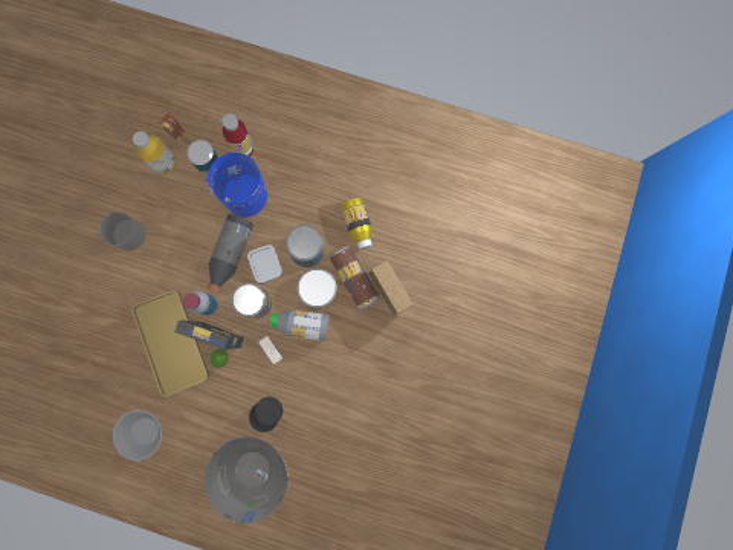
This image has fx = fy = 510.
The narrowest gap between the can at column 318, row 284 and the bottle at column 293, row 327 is 1.0 cm.
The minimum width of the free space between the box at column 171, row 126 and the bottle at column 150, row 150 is 3.1 cm.
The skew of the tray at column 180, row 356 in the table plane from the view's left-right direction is 68 deg.
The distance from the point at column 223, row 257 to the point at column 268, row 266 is 10.3 cm.
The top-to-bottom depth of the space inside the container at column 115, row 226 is 6.2 cm.
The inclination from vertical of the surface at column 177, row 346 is 90 deg.
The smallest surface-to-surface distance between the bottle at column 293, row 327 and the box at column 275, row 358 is 2.3 cm.
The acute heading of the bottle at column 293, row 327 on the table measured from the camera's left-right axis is 8 deg.
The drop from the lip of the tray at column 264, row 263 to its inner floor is 0.8 cm.
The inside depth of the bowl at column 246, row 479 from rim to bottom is 7.5 cm.
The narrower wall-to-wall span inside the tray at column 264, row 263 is 5.0 cm.
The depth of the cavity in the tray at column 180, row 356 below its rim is 1.4 cm.
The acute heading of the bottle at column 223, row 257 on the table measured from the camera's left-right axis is 71 deg.
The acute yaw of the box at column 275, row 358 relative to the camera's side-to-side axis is 55 deg.
